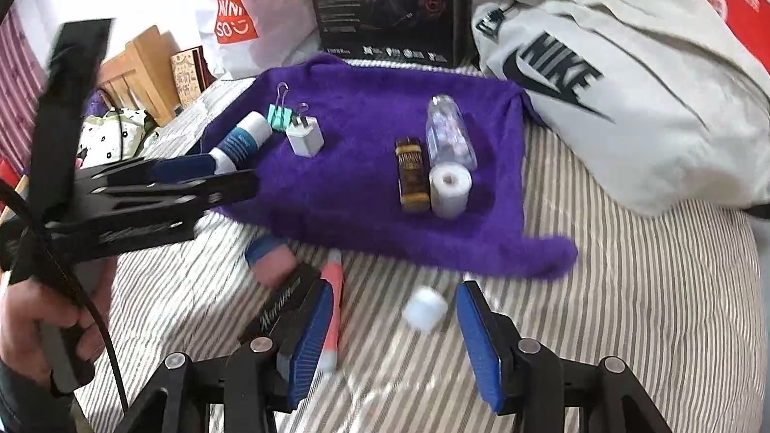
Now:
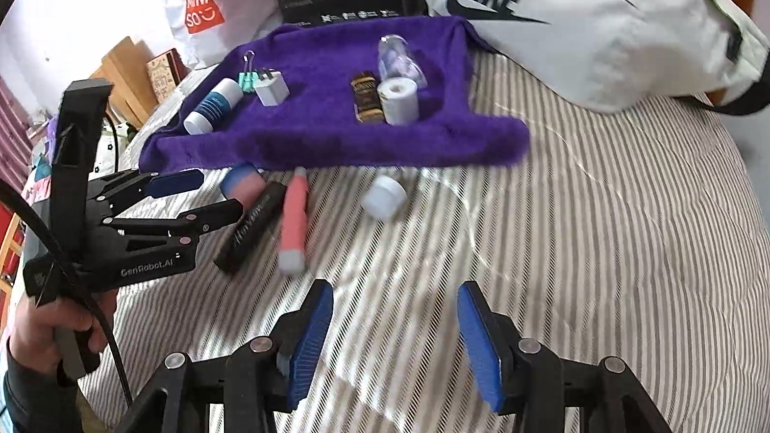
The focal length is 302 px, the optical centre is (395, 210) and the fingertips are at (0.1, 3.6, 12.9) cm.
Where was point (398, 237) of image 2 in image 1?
[434, 347]
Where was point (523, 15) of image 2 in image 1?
[589, 105]
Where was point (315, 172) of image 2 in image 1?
[351, 257]
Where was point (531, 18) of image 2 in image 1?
[597, 110]
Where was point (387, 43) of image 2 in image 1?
[438, 107]
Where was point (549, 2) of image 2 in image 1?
[620, 99]
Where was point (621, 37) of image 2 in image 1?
[684, 156]
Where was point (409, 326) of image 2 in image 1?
out of view
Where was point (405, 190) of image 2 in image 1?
[447, 302]
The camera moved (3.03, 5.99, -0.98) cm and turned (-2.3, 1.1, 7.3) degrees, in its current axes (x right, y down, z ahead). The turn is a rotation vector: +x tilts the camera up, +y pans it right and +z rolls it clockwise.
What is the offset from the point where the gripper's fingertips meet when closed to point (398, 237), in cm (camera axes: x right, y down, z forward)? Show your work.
Same point in image 1: (434, 347)
Lens distortion: too large to triangulate
Estimated depth ≈ 18.9 cm
Right of the camera = (x - centre x) · depth / focal length = (398 - 395) · 18.9 / 302 = 0.2 cm
Down from the camera = (y - centre y) · depth / focal length = (237 - 210) · 18.9 / 302 = 1.7 cm
Offset = (right, down, depth) - fingertips = (0.2, 1.7, 18.9) - (0.1, 3.6, 12.9) = (0.1, -1.9, 6.0) cm
Is that point where the fingertips would close? no
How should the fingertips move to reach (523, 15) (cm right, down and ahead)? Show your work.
Same point in image 1: (589, 105)
Lens distortion: too large to triangulate
Estimated depth ≈ 21.5 cm
Right of the camera ≈ 11.7 cm
Down from the camera ≈ -17.8 cm
Offset = (right, down, depth) - fingertips = (11.7, -17.8, 21.5) - (0.1, 3.6, 12.9) = (11.6, -21.4, 8.6) cm
Is that point where the fingertips would close? no
